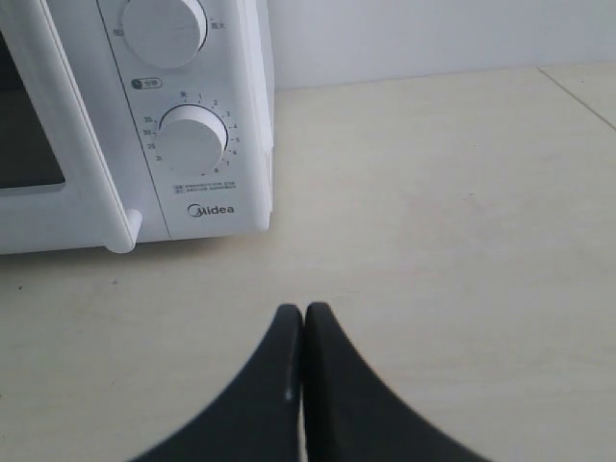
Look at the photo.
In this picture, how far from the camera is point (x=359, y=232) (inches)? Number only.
15.9
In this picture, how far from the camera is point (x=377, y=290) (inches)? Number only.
13.8
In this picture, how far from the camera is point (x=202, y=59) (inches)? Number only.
11.5
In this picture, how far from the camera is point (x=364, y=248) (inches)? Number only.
15.2
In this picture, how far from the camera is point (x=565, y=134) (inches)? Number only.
20.1
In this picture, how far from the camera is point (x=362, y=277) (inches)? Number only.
14.2
